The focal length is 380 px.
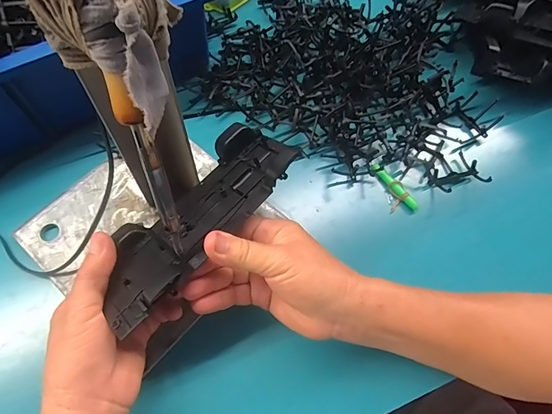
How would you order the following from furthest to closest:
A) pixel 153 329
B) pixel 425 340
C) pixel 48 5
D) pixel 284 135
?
1. pixel 284 135
2. pixel 153 329
3. pixel 425 340
4. pixel 48 5

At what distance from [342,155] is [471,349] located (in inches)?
8.73

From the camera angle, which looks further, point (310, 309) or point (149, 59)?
point (310, 309)

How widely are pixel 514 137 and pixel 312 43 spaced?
0.297 meters

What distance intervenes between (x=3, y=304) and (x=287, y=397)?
0.896ft

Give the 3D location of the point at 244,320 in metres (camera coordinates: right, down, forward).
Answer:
(-0.029, 0.103, 0.344)

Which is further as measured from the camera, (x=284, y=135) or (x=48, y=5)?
(x=284, y=135)

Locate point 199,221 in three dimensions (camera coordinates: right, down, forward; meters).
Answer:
(-0.062, 0.012, 0.301)

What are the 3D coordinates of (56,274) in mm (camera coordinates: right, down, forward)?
(-204, 63, 343)

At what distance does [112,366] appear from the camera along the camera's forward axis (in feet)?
0.848

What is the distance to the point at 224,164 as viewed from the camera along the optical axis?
13.07 inches

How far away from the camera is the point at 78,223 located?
365 mm

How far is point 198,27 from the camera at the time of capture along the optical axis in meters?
0.412

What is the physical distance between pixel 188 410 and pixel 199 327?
67mm

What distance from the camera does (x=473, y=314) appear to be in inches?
11.20

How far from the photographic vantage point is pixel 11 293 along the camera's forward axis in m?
0.344

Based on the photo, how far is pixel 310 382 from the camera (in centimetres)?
33.4

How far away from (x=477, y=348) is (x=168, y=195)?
0.244 meters

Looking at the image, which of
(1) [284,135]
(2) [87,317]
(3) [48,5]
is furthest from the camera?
(1) [284,135]

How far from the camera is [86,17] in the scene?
0.564 feet

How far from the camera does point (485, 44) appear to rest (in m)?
0.415

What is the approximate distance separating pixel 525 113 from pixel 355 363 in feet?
1.241

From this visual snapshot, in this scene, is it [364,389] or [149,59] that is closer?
[149,59]
